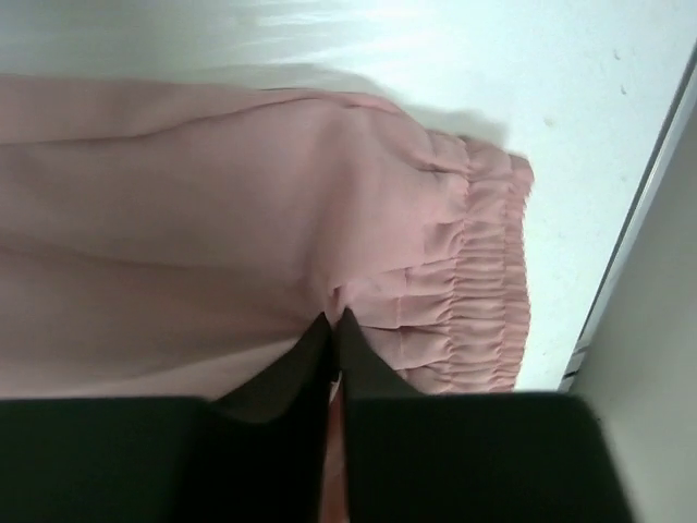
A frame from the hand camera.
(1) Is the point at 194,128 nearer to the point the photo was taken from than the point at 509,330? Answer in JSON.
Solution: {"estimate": true}
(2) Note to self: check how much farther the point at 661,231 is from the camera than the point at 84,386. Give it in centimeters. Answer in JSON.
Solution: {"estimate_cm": 12.1}
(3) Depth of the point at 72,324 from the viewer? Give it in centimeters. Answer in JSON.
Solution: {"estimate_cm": 13.3}
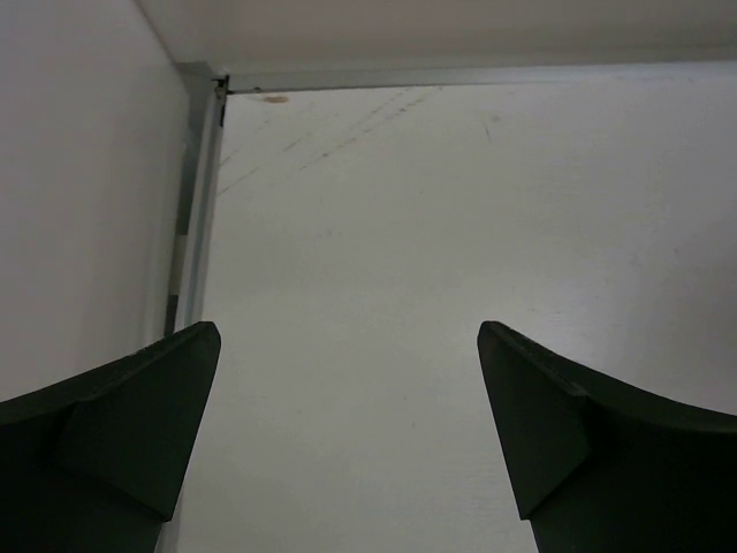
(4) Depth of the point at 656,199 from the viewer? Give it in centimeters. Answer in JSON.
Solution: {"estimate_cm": 43.9}
